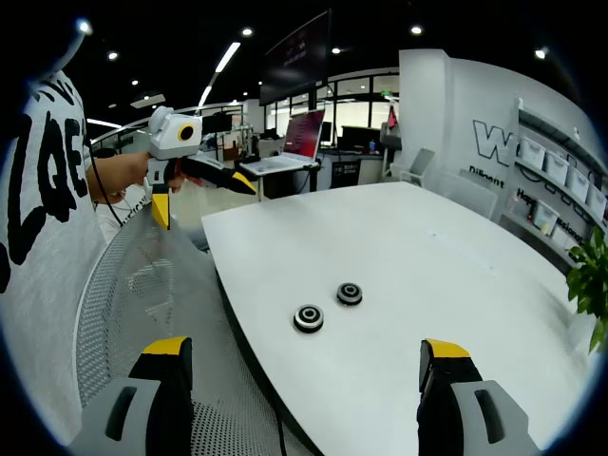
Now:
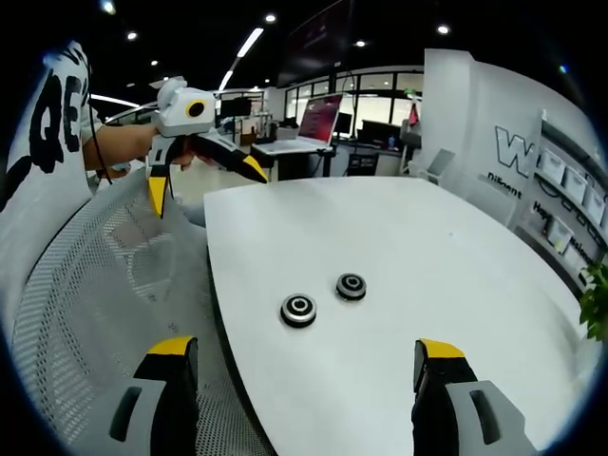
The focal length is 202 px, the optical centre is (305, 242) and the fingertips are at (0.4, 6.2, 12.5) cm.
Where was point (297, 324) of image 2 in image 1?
[309, 330]
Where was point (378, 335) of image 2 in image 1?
[378, 335]
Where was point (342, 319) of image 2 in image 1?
[346, 323]
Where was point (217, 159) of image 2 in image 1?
[206, 177]
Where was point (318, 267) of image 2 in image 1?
[319, 278]
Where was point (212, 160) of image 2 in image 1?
[202, 179]
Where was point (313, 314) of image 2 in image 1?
[321, 321]
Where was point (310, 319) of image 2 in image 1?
[319, 325]
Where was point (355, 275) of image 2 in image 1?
[352, 284]
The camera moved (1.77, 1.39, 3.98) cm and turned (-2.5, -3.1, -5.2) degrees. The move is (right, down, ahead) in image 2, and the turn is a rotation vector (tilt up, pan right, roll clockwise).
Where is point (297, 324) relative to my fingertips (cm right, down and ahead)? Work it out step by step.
Match in image 1: (309, 330)
Lens distortion: small
With the camera's turn undone = (309, 330) rotated by (2.5, 3.1, 5.2) degrees = (312, 320)
Parallax in x = 312 - 297 = 15 px
Pixels from centre = 312 - 305 = 7 px
Depth = (focal length × move right - pixels from centre × move ahead) / parallax = (202 × 1.77 - 7 × 3.98) / 15 = (357.54 - 27.86) / 15 = 329.68 / 15 = 22.0 cm
Right of the camera ≈ -0.9 cm
Down from the camera ≈ 9.5 cm
Offset = (right, down, depth) - fingertips = (-0.9, 9.5, 22.0) - (0.4, 6.2, 12.5) = (-1.3, 3.3, 9.5) cm
Between the fingers? no
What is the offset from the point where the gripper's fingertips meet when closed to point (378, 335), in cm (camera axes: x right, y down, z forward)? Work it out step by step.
Match in image 1: (378, 335)
Lens distortion: too large to triangulate
Depth by eye ≈ 22.2 cm
Right of the camera ≈ 9.1 cm
Down from the camera ≈ 11.7 cm
Offset = (right, down, depth) - fingertips = (9.1, 11.7, 22.2) - (0.4, 6.2, 12.5) = (8.7, 5.5, 9.7) cm
Between the fingers? no
